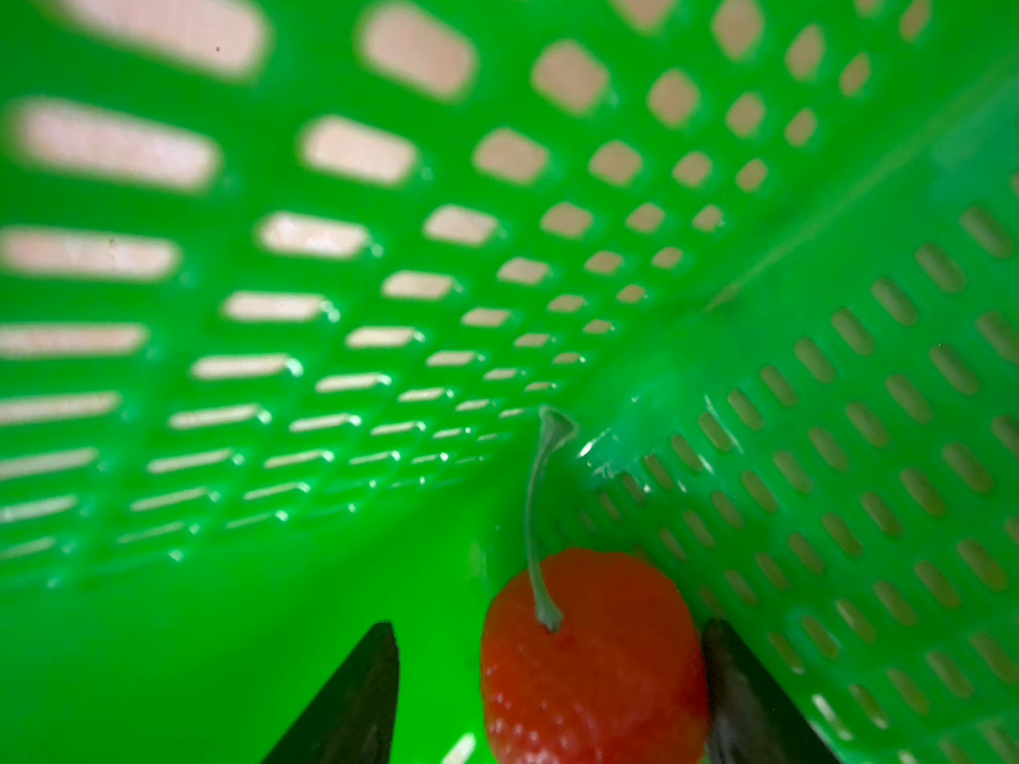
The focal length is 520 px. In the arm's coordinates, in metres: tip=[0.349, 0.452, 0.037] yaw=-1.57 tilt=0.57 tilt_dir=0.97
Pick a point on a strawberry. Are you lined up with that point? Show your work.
Strawberry: at (594, 691)
Spot straight below the gripper: (540, 661)
Error right in the picture ≈ 0.013 m
Error up in the picture ≈ 0.003 m
Picture right, in the arm's axes = (cos(yaw), sin(yaw)) = (cos(-1.57), sin(-1.57)) = (0.001, -1.000)
Picture up, in the arm's axes = (-sin(yaw), cos(yaw)) = (1.000, 0.001)
Move = error right × picture right + error up × picture up = 0.013 × (0.001, -1.000) + 0.003 × (1.000, 0.001) = (0.003, -0.013) m
Target = tip + move = (0.349, 0.452) + (0.003, -0.013) = (0.352, 0.439) m
Distance to move = √(0.003² + (-0.013)²) = 0.013 m
Lined up (within 0.02 m)? 0.013 < 0.02, so yes
